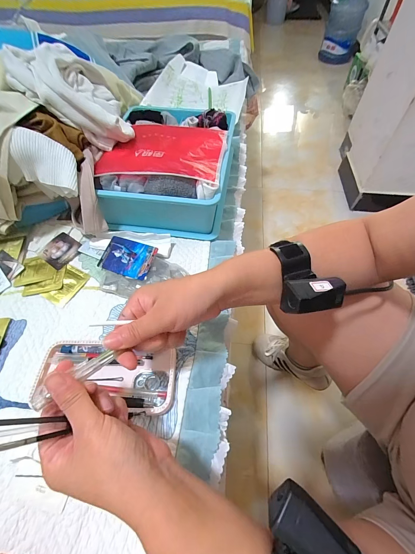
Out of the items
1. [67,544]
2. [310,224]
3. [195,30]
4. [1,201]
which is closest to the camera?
[67,544]

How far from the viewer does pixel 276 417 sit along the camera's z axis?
2.378 ft

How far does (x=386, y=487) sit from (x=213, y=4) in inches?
82.84

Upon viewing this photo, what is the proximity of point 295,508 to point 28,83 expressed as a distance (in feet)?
2.036

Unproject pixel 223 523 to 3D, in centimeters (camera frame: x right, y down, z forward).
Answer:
(1.1, 17.9, 18.8)

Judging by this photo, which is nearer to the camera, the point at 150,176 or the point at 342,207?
the point at 150,176

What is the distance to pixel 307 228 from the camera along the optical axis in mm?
1126

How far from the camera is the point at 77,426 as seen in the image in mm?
194

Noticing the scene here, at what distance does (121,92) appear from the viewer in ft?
1.905

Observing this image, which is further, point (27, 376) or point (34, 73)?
point (34, 73)

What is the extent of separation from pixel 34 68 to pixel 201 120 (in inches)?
11.34

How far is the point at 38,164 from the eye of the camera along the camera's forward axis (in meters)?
0.380

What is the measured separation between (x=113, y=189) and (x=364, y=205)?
1.108m

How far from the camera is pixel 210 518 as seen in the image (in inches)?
7.40

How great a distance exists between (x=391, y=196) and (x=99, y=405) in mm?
1286

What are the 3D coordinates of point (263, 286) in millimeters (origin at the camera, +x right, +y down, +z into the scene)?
(62, 10, 287)

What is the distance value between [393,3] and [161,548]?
2.114m

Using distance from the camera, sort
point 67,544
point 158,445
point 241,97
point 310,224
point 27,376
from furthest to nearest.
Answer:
point 310,224 → point 241,97 → point 27,376 → point 67,544 → point 158,445

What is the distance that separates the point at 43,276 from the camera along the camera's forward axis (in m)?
0.423

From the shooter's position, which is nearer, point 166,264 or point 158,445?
point 158,445

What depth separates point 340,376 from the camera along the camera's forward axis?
41.8 centimetres

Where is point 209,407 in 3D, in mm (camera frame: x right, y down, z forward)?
(3, 157, 312)

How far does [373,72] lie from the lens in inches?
47.56
